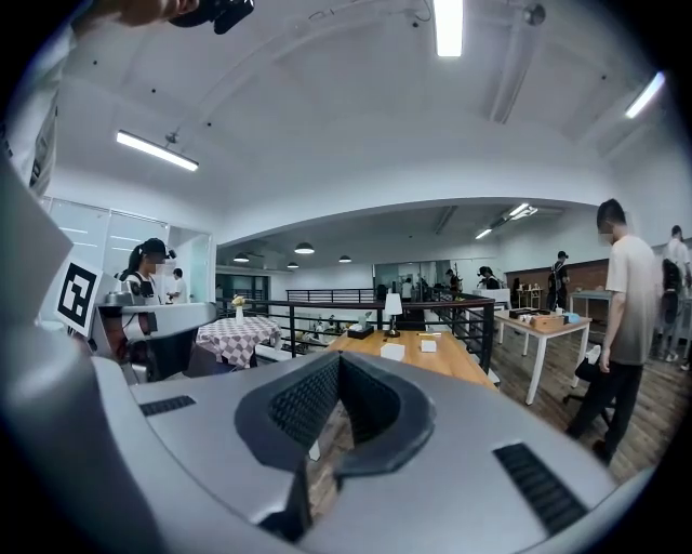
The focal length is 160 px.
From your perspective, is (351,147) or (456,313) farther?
(456,313)

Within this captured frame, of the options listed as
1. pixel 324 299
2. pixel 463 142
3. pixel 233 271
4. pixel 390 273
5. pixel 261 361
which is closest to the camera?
pixel 463 142

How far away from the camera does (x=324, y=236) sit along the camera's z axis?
6484 millimetres

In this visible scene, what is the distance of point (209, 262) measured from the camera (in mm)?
2804

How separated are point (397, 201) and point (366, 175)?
1.956 feet

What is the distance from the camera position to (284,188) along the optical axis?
97.00 inches

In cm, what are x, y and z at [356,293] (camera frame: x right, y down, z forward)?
(55.2, 91.8, 701.3)

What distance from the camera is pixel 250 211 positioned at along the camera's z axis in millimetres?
2724

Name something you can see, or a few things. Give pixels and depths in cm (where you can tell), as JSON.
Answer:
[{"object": "white container", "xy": [394, 351], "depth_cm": 95.1}, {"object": "person", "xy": [622, 326]}, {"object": "wooden table", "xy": [458, 367], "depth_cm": 72.3}, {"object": "lamp", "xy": [394, 305], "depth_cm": 136.8}, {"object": "white packet", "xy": [429, 346], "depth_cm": 98.9}]

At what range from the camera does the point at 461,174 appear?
5.052 feet

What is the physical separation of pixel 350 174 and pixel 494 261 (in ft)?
20.009

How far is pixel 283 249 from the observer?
7204 mm

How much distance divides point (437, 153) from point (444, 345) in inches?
87.56

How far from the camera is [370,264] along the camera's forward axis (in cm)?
669.6

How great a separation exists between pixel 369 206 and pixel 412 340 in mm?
1550

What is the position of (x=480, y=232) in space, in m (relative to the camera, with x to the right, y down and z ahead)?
(4.760, -1.406, 4.628)

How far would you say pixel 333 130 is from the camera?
2.140m

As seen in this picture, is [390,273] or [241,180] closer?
[241,180]
